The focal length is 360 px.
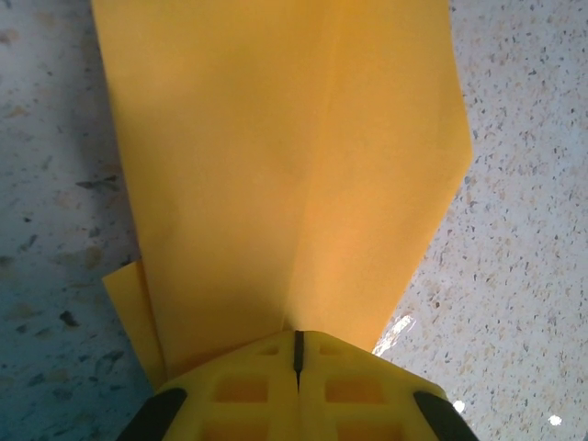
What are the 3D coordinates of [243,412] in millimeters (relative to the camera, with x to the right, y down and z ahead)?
(-8, 31, 58)

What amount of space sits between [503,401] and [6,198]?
0.193 metres

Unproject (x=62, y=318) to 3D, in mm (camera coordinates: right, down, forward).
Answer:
(-43, 18, 66)

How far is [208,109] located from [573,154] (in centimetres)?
17.2

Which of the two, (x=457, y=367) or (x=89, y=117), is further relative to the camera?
(x=457, y=367)

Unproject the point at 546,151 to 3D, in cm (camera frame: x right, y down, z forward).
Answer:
(10.7, -2.9, 15.0)

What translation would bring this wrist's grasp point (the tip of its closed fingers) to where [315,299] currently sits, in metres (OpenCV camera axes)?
(0.004, -0.013, 0.002)

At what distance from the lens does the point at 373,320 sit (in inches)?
4.29

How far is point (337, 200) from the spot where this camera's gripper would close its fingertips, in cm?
4.1

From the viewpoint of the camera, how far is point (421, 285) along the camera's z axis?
11.9cm

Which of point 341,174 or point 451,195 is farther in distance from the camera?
point 451,195

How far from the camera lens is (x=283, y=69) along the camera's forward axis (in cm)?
8.1

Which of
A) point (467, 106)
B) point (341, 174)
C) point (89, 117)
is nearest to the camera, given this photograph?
point (89, 117)

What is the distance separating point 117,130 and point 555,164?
17.3 centimetres

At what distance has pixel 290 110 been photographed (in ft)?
0.273

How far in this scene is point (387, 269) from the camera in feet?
0.355

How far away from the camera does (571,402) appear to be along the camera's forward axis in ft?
0.653

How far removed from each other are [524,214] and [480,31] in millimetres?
75

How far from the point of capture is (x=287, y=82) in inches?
3.20

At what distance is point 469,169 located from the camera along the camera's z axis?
4.87 inches

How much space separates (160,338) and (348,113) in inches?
2.77

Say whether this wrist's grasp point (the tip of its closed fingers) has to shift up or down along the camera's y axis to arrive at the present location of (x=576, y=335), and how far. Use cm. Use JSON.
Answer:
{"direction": "down", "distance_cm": 2.8}

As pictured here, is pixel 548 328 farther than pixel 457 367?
Yes

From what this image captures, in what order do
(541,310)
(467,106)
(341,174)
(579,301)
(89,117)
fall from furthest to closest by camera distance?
(579,301)
(541,310)
(467,106)
(341,174)
(89,117)

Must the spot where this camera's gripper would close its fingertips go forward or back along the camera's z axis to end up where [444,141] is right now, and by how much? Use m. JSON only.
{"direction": "forward", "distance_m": 0.020}

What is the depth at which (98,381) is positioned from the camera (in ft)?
0.234
